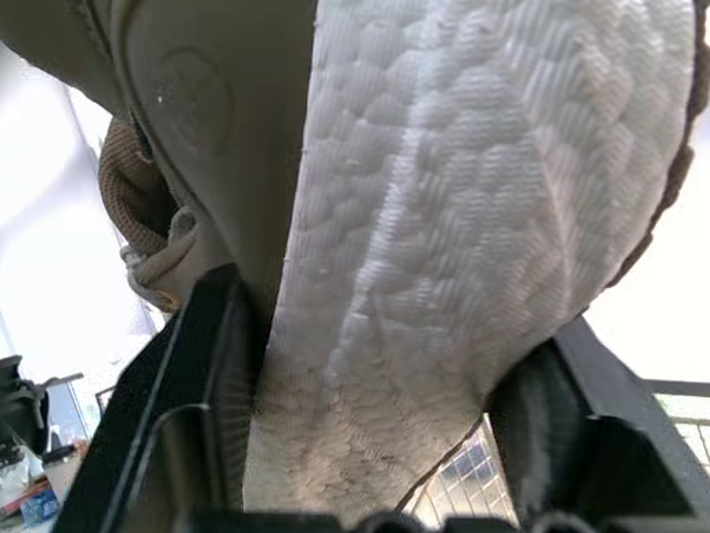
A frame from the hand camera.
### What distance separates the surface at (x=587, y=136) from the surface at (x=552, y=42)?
Best guess: 1.2 cm.

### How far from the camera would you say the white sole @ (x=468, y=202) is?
The camera is 6.1 cm from the white sole @ (x=468, y=202).

